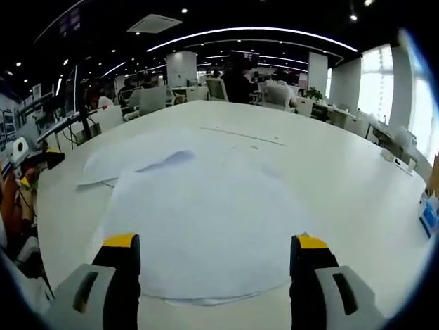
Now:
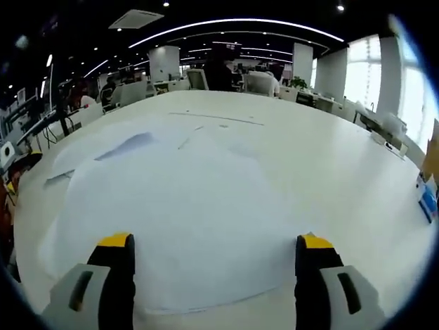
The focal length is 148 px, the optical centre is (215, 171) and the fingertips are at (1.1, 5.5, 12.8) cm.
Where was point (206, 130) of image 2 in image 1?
[239, 149]
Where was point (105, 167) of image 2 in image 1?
[151, 181]
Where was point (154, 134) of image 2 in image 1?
[194, 151]
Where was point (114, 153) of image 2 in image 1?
[156, 166]
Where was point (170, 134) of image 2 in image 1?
[208, 152]
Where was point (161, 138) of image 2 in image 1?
[201, 156]
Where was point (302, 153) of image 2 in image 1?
[320, 173]
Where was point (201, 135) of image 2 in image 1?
[236, 154]
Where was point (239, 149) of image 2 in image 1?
[270, 170]
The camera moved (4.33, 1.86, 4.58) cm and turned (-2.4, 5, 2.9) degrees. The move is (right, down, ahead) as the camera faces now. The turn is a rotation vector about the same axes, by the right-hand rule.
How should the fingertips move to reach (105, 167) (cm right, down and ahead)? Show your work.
In image 1: (151, 181)
Lens distortion: too large to triangulate
Estimated depth ≈ 19.5 cm
Right of the camera ≈ -18.0 cm
Down from the camera ≈ -0.5 cm
From the fingertips = (right, down, depth) - fingertips = (-18.0, -0.5, 19.5) - (1.1, 5.5, 12.8) = (-19.1, -6.0, 6.7) cm
Between the fingers? no
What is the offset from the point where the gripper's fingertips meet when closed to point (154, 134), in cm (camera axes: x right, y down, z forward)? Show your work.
In image 1: (194, 151)
Lens distortion: too large to triangulate
Estimated depth ≈ 29.3 cm
Right of the camera ≈ -12.9 cm
Down from the camera ≈ -7.9 cm
From the fingertips = (right, down, depth) - fingertips = (-12.9, -7.9, 29.3) - (1.1, 5.5, 12.8) = (-14.0, -13.4, 16.5) cm
Between the fingers? no
